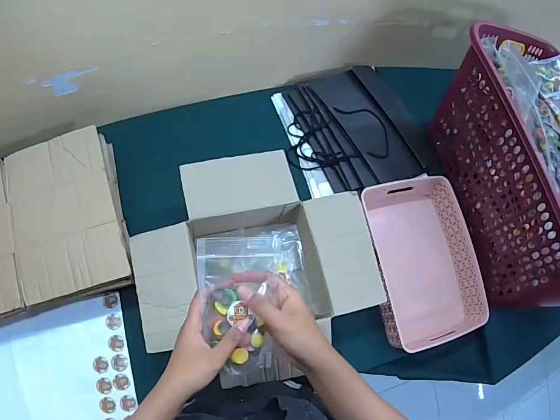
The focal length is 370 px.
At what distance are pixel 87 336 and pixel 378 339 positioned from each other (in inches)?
21.90

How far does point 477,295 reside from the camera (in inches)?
27.55

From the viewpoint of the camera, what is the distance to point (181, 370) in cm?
37.2

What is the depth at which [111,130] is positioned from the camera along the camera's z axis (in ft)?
2.473

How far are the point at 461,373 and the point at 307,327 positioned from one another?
47.2 centimetres

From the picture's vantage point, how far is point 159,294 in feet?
1.829

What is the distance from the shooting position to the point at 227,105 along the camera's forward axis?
0.832 metres

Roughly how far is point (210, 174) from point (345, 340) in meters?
0.390

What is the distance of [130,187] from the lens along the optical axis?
2.364 ft

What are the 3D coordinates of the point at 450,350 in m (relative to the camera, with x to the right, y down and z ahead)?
(0.353, 0.260, 0.648)

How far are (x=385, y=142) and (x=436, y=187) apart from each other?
151mm

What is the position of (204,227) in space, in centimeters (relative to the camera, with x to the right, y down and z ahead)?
(-12.9, 3.0, 63.2)

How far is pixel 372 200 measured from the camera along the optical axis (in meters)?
0.729

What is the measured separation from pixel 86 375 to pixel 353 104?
2.621ft

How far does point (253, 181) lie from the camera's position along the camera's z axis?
64.1 cm

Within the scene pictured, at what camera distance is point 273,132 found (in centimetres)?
83.0

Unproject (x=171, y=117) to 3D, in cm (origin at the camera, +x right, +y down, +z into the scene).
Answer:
(-23.9, -21.4, 80.3)
